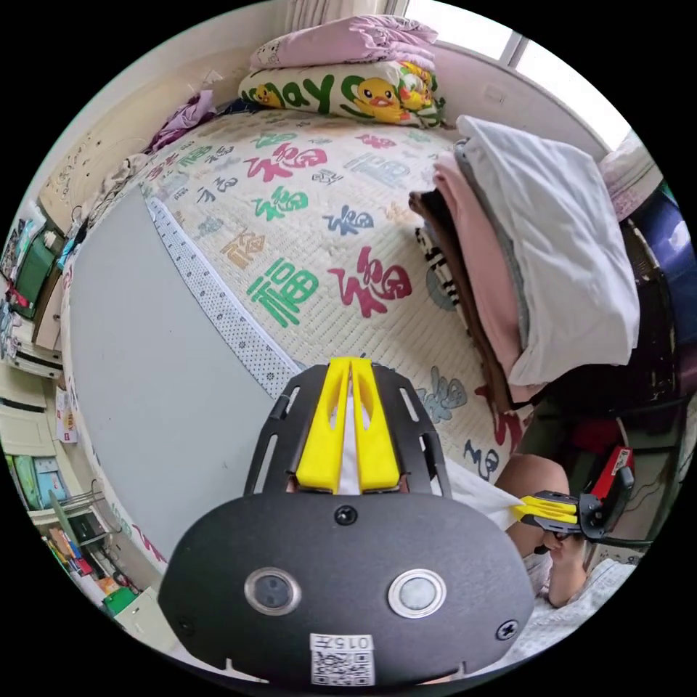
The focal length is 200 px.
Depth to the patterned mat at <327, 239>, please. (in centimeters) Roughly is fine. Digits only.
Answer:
32
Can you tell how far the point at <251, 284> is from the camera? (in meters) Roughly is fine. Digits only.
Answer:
0.29
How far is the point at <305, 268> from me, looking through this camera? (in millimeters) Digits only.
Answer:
305
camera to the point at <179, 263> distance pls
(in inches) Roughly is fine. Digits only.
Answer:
11
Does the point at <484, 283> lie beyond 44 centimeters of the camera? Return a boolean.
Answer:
False
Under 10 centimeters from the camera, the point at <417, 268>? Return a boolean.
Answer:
False
